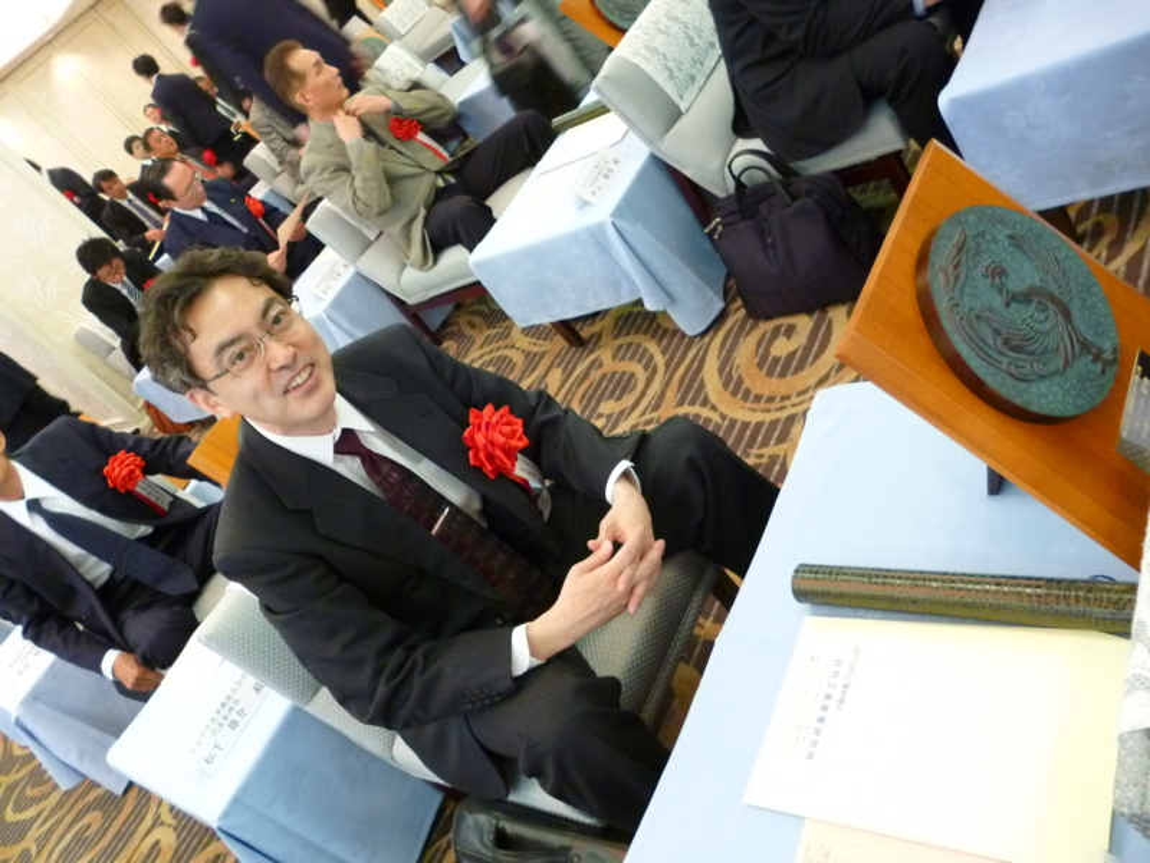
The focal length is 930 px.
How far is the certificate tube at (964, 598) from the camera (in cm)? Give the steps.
Edge pixels: (792, 576), (1135, 609)
Physical span ~ 34.9 cm
Apparent span = sqrt((1135 - 792)**2 + (609 - 576)**2) = 345 px
Distance = focal length * physical span / apparent span = 930 * 34.9 / 345 = 94.1 cm
